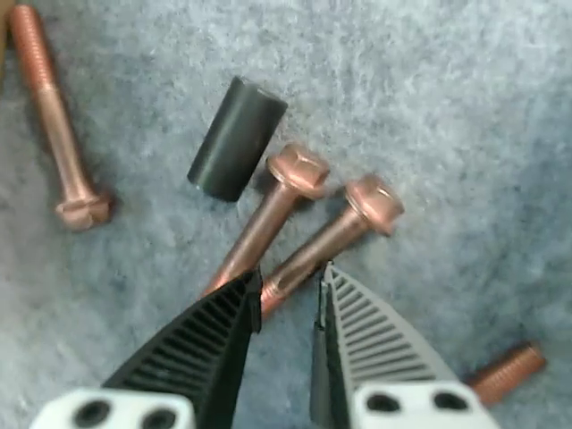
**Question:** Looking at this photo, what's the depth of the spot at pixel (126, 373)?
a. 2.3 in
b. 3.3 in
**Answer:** b

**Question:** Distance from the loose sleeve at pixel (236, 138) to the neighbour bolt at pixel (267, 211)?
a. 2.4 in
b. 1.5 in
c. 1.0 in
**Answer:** c

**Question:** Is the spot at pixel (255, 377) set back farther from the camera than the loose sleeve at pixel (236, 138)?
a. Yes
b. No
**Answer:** a

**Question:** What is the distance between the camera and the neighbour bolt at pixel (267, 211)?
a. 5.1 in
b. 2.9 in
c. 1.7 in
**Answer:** a

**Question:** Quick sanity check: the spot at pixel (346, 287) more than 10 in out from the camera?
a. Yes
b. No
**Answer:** b

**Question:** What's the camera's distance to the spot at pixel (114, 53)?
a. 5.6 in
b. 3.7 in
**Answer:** a

